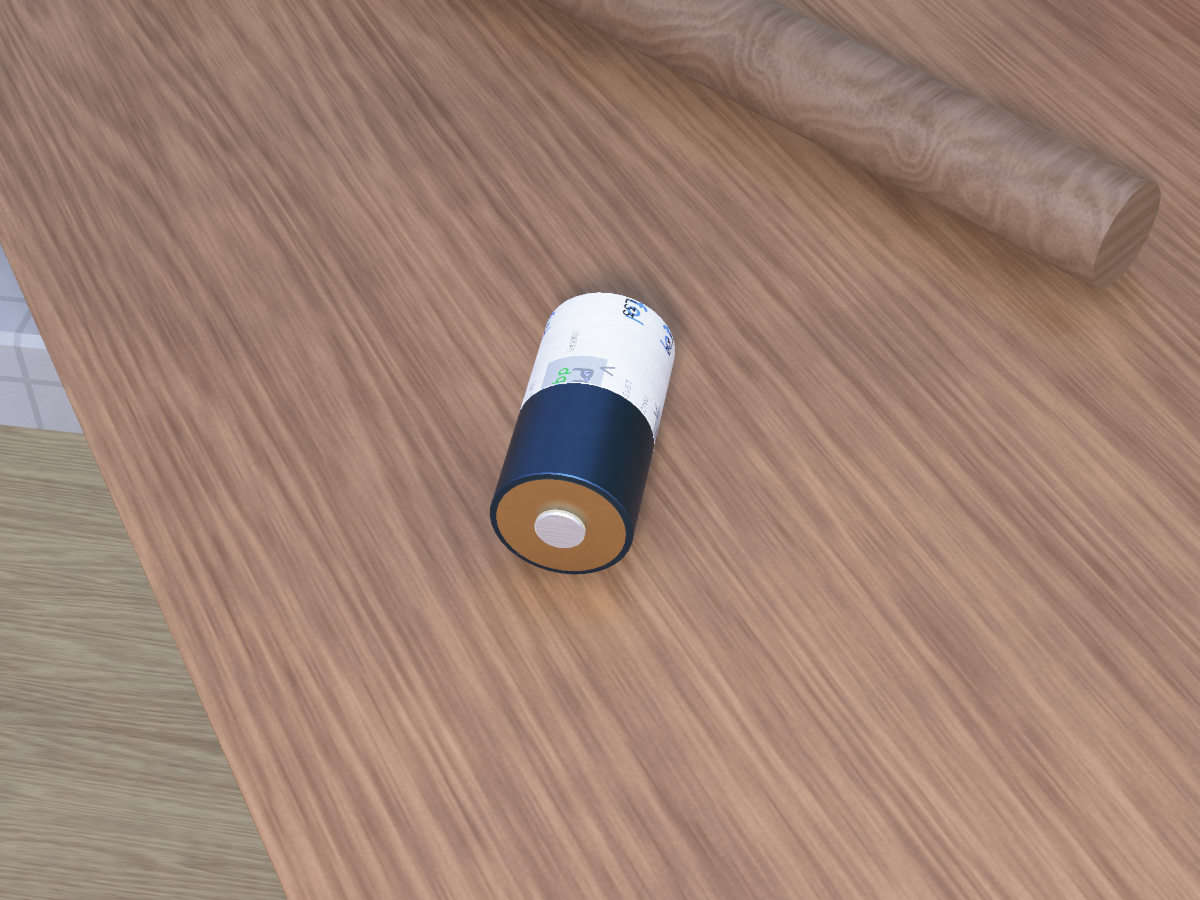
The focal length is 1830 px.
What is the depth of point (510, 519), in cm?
32.6
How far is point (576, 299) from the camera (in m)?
0.352
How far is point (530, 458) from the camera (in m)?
0.321
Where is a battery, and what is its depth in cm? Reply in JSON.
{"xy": [585, 435], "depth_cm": 32.3}
